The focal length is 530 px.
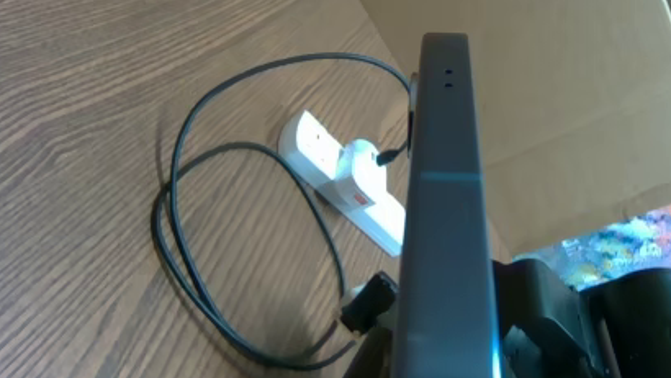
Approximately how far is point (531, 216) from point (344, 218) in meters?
0.569

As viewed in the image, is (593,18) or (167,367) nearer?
(167,367)

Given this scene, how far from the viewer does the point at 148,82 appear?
1.356 feet

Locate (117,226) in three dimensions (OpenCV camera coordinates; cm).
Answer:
(-13.2, 2.2, 34.6)

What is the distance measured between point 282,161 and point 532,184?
61.9 cm

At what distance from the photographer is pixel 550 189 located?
96.1 centimetres

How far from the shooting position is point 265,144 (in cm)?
50.4

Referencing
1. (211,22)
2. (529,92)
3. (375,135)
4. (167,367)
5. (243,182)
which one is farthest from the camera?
(529,92)

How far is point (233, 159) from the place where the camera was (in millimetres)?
459

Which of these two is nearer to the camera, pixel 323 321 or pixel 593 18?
pixel 323 321

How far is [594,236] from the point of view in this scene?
1008 mm

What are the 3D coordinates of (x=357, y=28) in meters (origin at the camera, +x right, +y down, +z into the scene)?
(0.035, -0.246, 0.809)

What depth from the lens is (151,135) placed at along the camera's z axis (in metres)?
0.395

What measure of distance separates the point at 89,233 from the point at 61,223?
0.054ft

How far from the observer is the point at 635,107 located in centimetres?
84.6

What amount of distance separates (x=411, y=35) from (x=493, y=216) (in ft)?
1.275

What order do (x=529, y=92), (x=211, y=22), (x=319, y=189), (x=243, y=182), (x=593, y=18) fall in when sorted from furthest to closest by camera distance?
1. (x=529, y=92)
2. (x=593, y=18)
3. (x=319, y=189)
4. (x=211, y=22)
5. (x=243, y=182)

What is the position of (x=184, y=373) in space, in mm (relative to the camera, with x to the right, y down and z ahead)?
(-91, 113, 345)

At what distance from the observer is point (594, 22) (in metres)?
0.797

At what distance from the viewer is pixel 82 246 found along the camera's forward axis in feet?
1.060

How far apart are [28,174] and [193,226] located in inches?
4.40

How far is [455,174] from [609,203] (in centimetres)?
99.7
